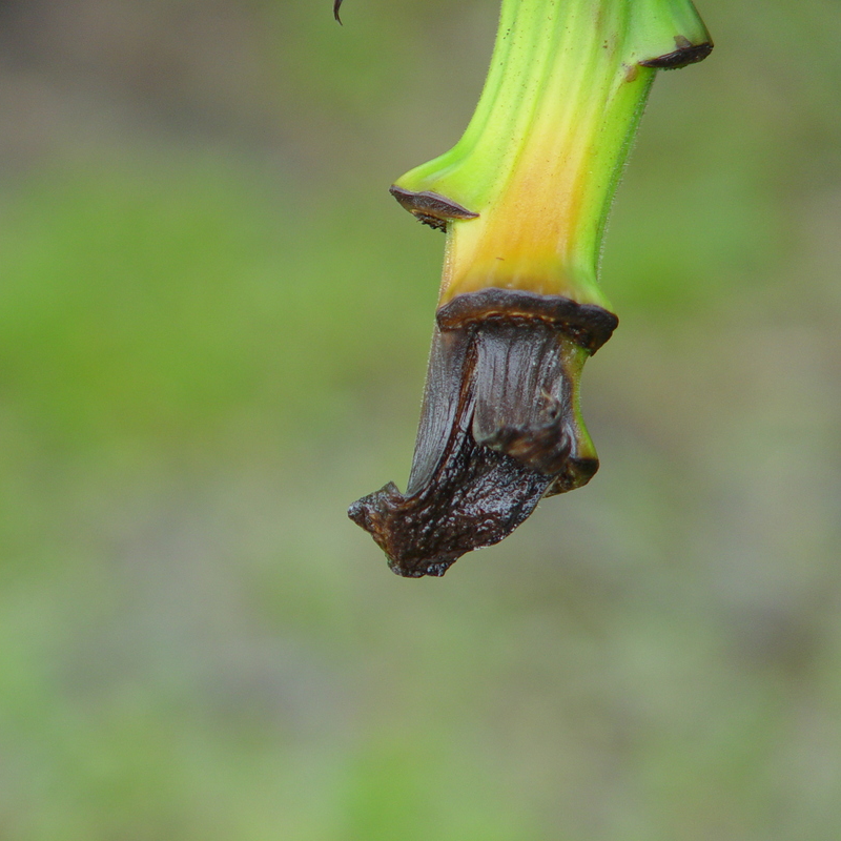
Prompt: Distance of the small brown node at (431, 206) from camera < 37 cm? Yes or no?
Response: yes

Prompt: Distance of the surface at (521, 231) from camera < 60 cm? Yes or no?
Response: yes

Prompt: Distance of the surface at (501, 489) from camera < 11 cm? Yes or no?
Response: no

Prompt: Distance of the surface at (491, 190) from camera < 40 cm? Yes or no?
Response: yes

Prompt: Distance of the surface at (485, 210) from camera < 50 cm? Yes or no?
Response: yes

